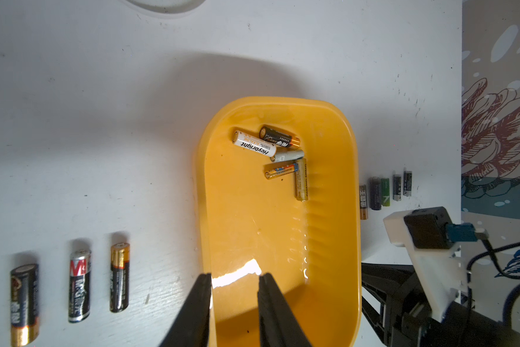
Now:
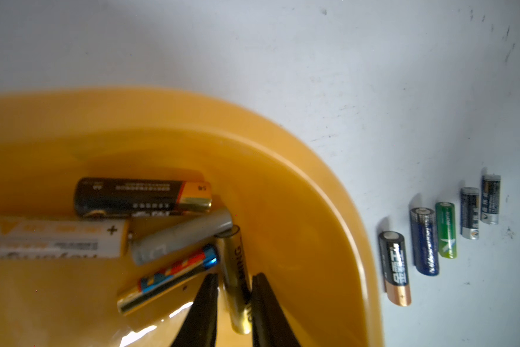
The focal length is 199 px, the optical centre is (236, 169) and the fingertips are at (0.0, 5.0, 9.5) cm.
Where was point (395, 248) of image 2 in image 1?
[362, 189]
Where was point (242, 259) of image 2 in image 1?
[306, 169]
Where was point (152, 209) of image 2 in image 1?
[284, 141]
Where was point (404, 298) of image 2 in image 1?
[364, 215]
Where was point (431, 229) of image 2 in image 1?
[378, 185]
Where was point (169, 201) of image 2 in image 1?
[289, 140]
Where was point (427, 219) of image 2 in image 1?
[376, 180]
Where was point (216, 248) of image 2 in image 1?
[297, 164]
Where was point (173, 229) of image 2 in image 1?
[286, 151]
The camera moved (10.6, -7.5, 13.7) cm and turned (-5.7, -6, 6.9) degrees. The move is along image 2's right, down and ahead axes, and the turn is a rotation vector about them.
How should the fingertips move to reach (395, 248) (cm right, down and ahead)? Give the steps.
In image 1: (362, 189)
Lens distortion: small
Without the rotation = (362, 189) rotated by (5.7, 6, -6.9) degrees = (394, 152)
Shift in y = 152 - 248 = -96 px
Pixels from centre = 152 - 169 = -17 px
Depth = (focal length * move down - pixels from centre * move ahead) / shift = (199 * (-7.5) - (-17) * 13.7) / (-96) = (-1492.5 - (-232.9)) / (-96) = -1259.6 / (-96) = 13.1 cm
Right of the camera ~ 10.5 cm
Down from the camera ~ 4.9 cm
From the fingertips = (right, down, depth) - fingertips = (10.5, 4.9, 13.1) - (0.0, 5.0, 9.5) = (10.5, -0.1, 3.6) cm
Would the fingertips close on that exact spot? no
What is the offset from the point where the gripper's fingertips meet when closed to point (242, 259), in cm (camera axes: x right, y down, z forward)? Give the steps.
In image 1: (306, 169)
Lens distortion: small
Without the rotation = (306, 169) rotated by (5.7, 6, -6.9) degrees = (329, 139)
Shift in y = 139 - 259 = -120 px
Pixels from centre = 139 - 169 = -30 px
Depth = (focal length * move down - pixels from centre * move ahead) / shift = (199 * (-7.5) - (-30) * 13.7) / (-120) = (-1492.5 - (-411)) / (-120) = -1081.5 / (-120) = 9.0 cm
Right of the camera ~ 0.3 cm
Down from the camera ~ 3.8 cm
From the fingertips = (right, down, depth) - fingertips = (0.3, 3.8, 9.0) - (0.0, 5.0, 9.5) = (0.3, -1.2, -0.5) cm
Would the fingertips close on that exact spot? maybe
